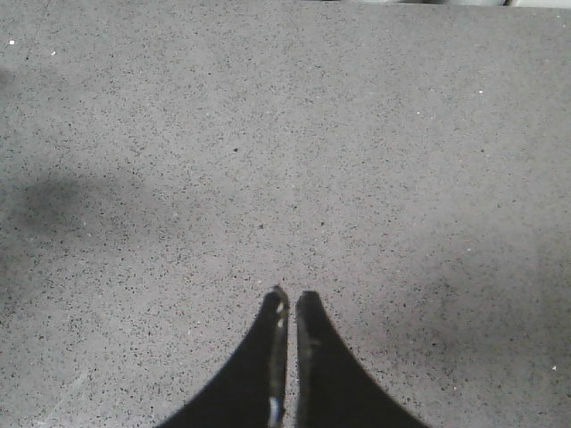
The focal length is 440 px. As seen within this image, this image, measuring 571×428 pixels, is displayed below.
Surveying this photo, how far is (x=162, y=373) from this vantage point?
0.381m

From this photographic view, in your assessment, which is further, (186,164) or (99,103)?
(99,103)

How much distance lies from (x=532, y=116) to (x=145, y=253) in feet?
1.376

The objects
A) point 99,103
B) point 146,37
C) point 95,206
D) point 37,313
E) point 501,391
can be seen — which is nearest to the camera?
point 501,391

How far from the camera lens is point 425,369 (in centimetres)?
37.2

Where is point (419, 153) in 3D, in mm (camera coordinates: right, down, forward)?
(135, -52, 452)

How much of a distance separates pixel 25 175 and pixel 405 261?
1.307 ft

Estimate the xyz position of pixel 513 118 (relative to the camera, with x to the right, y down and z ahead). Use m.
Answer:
(0.236, -0.091, 0.462)

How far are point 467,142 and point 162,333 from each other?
0.353 meters

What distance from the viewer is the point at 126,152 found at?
0.471 m

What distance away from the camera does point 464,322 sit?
38.5 centimetres

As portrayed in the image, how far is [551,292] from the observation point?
0.391 meters

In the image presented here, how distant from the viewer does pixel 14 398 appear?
14.81 inches

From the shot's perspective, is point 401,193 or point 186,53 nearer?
point 401,193

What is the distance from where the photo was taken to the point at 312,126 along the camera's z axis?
47.2cm

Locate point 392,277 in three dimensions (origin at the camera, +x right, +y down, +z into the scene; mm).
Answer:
(95, 68, 403)

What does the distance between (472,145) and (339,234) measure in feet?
0.553

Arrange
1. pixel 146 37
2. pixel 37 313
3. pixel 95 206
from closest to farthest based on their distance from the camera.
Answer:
1. pixel 37 313
2. pixel 95 206
3. pixel 146 37

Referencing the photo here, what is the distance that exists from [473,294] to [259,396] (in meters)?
0.370

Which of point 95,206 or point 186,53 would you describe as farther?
point 186,53

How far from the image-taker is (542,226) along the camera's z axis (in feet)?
1.361

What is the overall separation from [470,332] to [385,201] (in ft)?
0.458

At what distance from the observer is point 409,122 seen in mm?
468
